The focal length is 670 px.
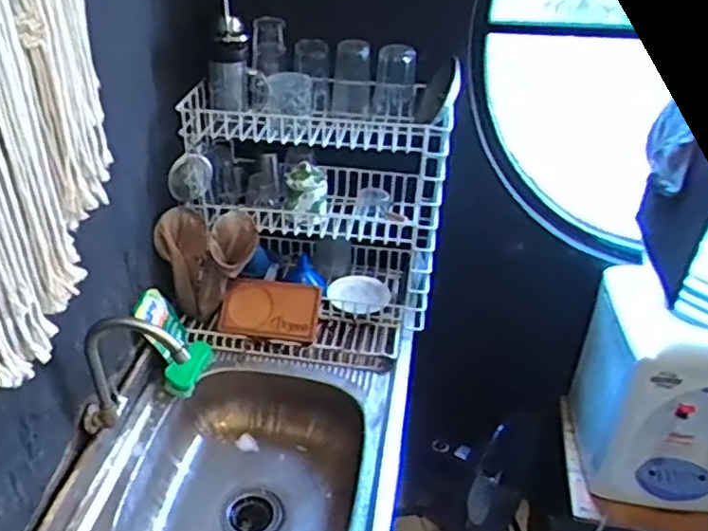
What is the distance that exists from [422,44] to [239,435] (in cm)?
83.9

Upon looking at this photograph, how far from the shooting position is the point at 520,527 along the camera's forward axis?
1.90 meters

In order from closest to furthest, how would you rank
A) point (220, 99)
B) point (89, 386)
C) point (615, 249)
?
point (89, 386) < point (220, 99) < point (615, 249)

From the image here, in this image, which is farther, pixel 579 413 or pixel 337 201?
pixel 579 413

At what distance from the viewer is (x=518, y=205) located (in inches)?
58.70

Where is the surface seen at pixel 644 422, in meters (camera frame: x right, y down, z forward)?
(0.576, 0.314, 1.395)

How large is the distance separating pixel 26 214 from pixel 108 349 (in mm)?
440

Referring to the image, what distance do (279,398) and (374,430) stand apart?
0.714ft

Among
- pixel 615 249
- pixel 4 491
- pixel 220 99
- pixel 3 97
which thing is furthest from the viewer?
pixel 615 249

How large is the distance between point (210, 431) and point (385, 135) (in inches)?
25.82

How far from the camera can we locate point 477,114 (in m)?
1.42

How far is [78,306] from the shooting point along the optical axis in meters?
1.00

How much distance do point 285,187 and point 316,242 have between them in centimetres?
18.3

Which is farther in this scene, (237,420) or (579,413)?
(579,413)

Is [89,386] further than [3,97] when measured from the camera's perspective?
Yes

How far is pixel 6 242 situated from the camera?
2.294 ft

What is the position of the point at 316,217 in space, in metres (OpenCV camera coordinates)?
(-0.073, -0.091, 1.277)

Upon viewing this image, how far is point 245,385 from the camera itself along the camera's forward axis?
4.228ft

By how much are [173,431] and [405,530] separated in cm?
82.4

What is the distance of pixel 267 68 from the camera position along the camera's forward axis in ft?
4.15

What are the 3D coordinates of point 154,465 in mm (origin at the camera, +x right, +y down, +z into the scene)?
(-351, 350, 1152)

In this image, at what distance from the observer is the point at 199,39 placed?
1.18m

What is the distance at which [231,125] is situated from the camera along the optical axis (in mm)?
1213
